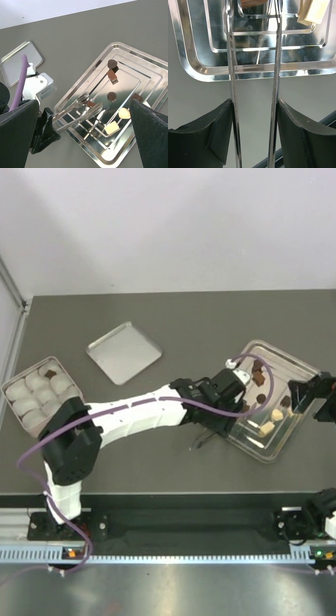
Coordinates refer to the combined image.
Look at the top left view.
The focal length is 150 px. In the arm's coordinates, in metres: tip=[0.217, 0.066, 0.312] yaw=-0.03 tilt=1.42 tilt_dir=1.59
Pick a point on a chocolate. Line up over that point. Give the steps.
Chocolate: pixel (112, 76)
Going straight down, the gripper lands at: (120, 146)
Error right in the picture: about 0.001 m
Error up in the picture: about 0.202 m
Picture right, in the arm's axes = (cos(yaw), sin(yaw)) = (cos(-0.03), sin(-0.03)) = (1.000, -0.030)
Picture up, in the arm's axes = (-sin(yaw), cos(yaw)) = (0.030, 1.000)
Move = error right * picture right + error up * picture up = 0.001 * (1.000, -0.030) + 0.202 * (0.030, 1.000) = (0.007, 0.202) m
New position = tip + move = (0.217, 0.066) + (0.007, 0.202) = (0.224, 0.268) m
Distance to move = sqrt(0.007^2 + 0.202^2) = 0.202 m
Lined up before the move (within 0.02 m)? 0.202 >= 0.02, so no
